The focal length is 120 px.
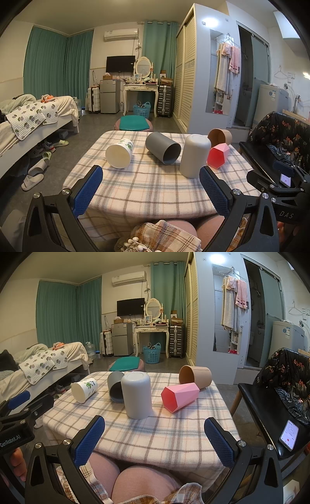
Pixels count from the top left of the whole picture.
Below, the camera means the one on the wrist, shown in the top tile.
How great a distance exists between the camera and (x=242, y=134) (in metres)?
1.559

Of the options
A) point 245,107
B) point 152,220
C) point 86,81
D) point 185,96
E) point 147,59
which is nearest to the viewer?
point 152,220

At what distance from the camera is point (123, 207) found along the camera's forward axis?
20.0 cm

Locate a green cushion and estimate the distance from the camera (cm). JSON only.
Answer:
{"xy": [133, 124], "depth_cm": 75.9}

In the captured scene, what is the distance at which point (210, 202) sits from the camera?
209mm

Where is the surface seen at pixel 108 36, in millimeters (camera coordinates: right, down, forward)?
(-1061, -2410, 2136)

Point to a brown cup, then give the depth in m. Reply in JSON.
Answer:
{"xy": [220, 136], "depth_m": 0.453}

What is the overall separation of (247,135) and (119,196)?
7.171 ft

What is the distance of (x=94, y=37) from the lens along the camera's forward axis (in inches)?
87.92

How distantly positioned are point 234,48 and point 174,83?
1763mm

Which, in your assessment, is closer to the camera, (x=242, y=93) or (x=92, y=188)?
(x=92, y=188)

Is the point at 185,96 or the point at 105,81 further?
the point at 105,81

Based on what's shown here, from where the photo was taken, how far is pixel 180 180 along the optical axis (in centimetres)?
28.3

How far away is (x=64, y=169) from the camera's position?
896 millimetres

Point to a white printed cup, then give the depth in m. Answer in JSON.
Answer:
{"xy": [119, 152], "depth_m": 0.299}

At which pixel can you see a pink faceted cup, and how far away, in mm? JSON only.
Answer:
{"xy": [217, 156], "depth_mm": 310}

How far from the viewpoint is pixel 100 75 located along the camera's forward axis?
269.3 cm

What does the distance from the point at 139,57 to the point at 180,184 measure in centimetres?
299.2

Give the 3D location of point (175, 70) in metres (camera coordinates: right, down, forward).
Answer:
(0.596, -1.490, 2.524)

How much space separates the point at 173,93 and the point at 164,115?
21.75 inches

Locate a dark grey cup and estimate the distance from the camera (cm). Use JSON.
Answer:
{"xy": [162, 148], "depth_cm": 32.1}

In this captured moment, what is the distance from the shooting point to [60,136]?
139.9cm

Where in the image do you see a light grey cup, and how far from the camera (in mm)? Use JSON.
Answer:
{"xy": [194, 155], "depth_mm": 266}
